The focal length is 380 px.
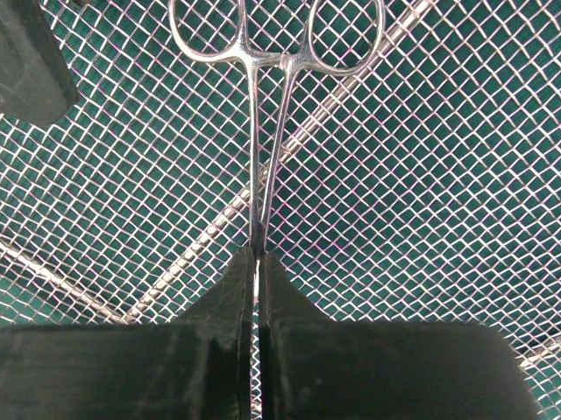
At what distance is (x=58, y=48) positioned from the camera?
0.085 metres

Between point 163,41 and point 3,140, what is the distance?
0.081 meters

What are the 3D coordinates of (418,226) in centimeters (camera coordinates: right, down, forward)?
(6.3, 0.7, 17.3)

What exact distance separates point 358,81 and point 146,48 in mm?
82

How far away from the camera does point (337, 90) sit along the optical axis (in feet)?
0.486

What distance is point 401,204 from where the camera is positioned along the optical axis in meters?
0.169

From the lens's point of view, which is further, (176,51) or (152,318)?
(152,318)

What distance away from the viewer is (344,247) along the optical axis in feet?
0.578

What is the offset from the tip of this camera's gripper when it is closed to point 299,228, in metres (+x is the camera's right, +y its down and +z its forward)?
(0.015, -0.011, 0.023)

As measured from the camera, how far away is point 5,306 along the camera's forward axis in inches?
7.14

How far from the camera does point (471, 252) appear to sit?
180 mm

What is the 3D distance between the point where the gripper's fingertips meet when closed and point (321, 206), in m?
0.037

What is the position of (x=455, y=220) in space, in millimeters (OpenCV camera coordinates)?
(79, 5, 172)

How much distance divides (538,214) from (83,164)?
20.1 cm

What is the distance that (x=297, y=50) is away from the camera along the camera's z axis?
0.466ft

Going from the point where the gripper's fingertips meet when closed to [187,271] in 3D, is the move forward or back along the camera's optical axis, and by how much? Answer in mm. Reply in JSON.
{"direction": "forward", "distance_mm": 32}

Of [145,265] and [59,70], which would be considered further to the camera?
[145,265]

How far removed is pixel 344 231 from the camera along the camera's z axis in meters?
0.173

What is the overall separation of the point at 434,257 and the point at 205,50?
136 millimetres

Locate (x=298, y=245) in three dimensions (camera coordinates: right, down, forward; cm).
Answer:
(0.9, 1.6, 17.5)

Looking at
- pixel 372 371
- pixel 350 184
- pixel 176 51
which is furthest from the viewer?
pixel 350 184

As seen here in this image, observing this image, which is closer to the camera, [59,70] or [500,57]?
[59,70]

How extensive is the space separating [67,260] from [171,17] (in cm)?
12.0

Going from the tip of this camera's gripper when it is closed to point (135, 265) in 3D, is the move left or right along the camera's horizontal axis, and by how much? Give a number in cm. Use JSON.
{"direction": "left", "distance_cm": 6.3}

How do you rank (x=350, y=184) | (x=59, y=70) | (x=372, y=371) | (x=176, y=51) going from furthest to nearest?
(x=350, y=184)
(x=176, y=51)
(x=59, y=70)
(x=372, y=371)

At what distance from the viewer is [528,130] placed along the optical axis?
0.157m

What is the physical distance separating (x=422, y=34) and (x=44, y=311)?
8.31 inches
